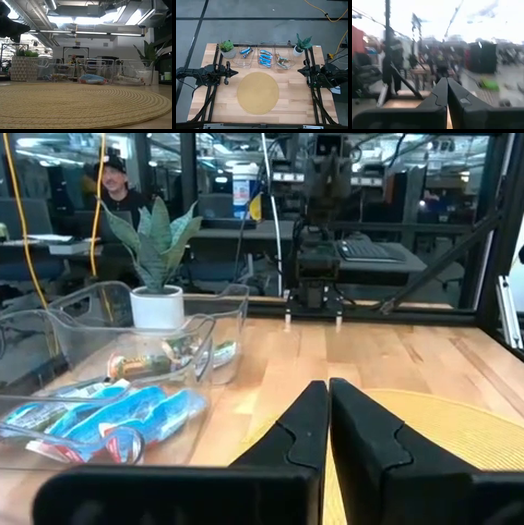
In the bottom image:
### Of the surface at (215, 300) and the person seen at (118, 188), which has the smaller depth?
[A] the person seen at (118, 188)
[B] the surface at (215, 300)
[B]

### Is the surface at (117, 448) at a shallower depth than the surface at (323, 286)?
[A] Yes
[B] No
[A]

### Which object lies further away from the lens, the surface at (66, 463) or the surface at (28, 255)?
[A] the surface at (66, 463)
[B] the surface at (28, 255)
[B]

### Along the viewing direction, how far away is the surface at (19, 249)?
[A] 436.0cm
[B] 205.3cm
[B]

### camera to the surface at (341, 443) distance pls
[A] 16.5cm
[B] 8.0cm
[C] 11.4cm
[B]

